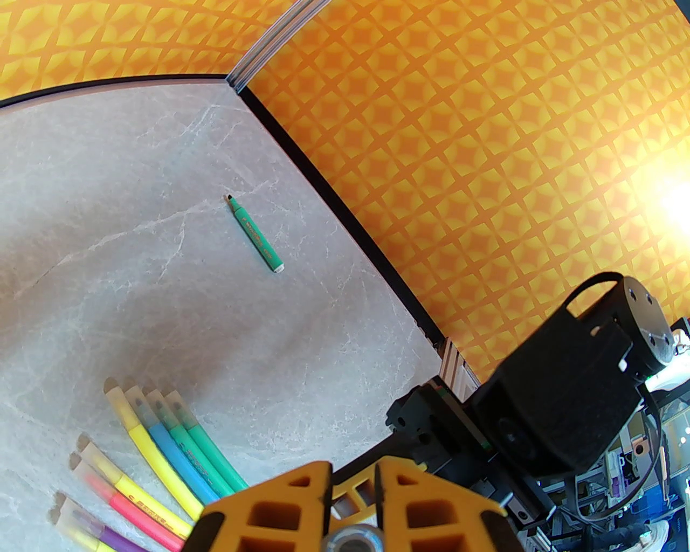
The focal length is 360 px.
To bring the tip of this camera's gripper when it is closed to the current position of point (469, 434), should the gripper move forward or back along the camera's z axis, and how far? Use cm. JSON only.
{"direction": "forward", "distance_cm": 5.8}

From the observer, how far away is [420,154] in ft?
2.040

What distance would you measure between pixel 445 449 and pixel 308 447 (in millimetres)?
249

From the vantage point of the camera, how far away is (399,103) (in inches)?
23.25

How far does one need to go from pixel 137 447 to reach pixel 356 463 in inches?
7.89

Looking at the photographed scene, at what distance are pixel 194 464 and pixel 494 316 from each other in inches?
24.98

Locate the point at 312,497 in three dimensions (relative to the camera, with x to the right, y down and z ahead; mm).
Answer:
(-7, 44, 68)

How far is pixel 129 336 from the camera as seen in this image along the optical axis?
277 mm

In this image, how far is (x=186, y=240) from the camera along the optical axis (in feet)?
1.228

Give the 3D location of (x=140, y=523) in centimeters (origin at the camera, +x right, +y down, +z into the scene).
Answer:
(-15.2, 17.5, 19.1)

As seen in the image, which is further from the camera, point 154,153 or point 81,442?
point 154,153

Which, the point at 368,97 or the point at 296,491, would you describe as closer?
the point at 296,491

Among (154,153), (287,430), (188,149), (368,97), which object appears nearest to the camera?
(287,430)

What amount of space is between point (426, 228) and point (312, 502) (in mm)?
657

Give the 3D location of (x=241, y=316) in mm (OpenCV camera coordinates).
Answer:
(-111, 29, 387)

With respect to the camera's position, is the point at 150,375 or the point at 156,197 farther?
the point at 156,197

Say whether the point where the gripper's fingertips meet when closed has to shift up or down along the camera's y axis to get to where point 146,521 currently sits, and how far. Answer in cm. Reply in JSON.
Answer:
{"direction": "down", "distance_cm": 13.0}

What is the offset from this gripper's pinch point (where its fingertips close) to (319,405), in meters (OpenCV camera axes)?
(-0.022, 0.088, 0.317)

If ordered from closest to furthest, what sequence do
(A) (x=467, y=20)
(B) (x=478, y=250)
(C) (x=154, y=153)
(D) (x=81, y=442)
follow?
(D) (x=81, y=442) → (C) (x=154, y=153) → (A) (x=467, y=20) → (B) (x=478, y=250)

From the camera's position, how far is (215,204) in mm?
434

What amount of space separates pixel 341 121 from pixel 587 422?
677mm

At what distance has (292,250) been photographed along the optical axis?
0.509 metres

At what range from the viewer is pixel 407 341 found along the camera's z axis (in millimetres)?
625

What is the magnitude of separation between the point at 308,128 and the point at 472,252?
1.330ft

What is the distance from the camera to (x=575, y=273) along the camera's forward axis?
1.971 ft

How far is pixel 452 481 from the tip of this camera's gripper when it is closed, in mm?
94

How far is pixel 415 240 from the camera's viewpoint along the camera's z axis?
0.700 m
